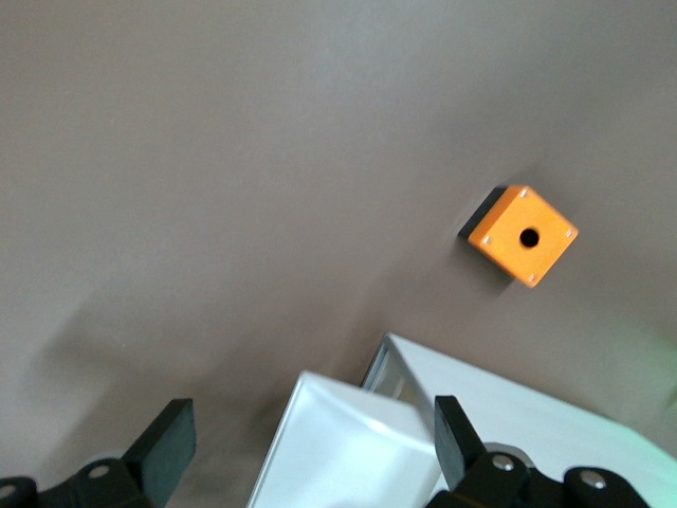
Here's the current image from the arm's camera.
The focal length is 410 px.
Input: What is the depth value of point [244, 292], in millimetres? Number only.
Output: 458
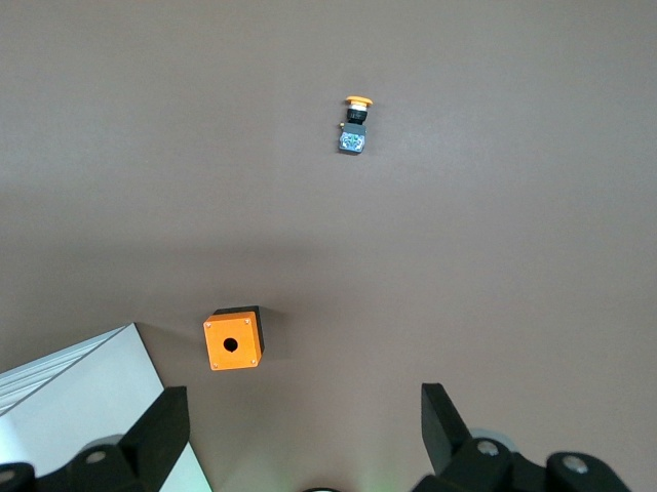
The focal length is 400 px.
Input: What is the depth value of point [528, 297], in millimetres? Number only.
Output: 637
